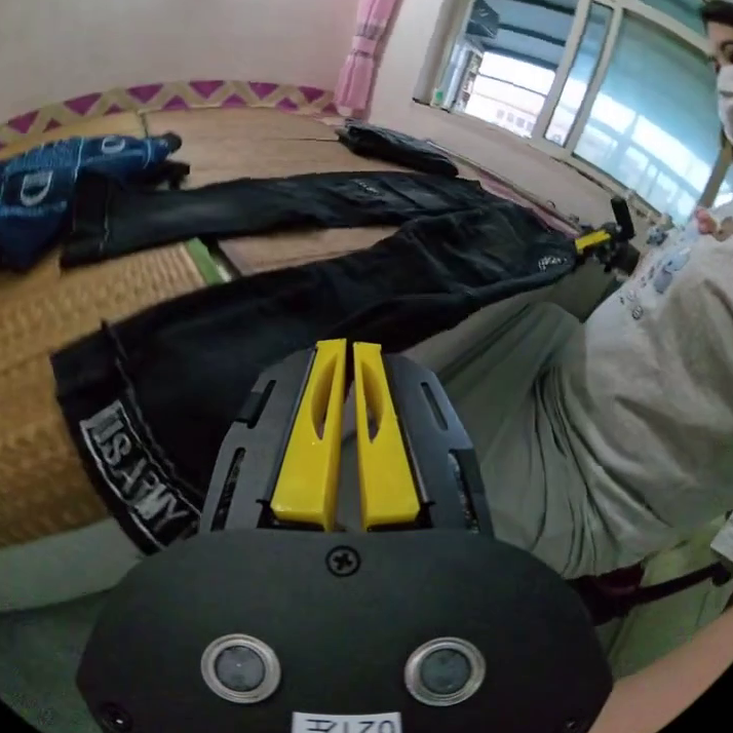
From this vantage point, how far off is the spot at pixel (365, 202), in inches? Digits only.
19.7
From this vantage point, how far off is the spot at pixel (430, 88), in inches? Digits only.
57.1
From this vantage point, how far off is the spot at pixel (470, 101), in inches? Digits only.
55.9
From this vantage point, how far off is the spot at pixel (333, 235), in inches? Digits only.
15.5
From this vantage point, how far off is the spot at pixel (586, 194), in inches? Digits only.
46.2
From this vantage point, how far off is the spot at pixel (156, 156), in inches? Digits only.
13.1
